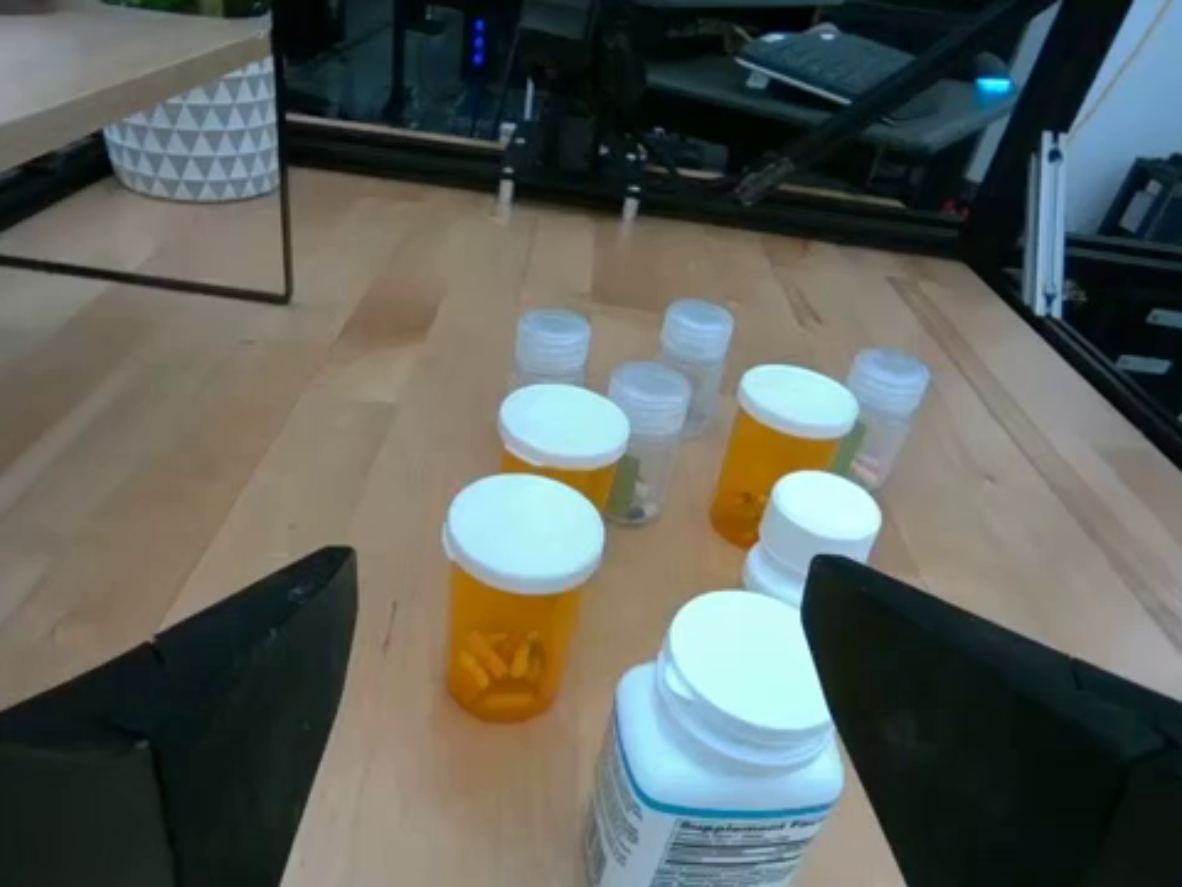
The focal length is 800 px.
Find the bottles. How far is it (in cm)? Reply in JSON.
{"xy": [525, 595], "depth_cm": 22.9}
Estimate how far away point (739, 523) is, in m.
0.34
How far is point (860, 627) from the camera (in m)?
0.09
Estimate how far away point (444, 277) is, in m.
0.56
